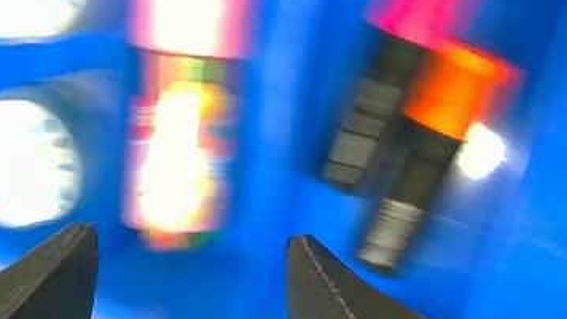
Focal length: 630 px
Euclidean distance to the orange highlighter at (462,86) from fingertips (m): 0.14
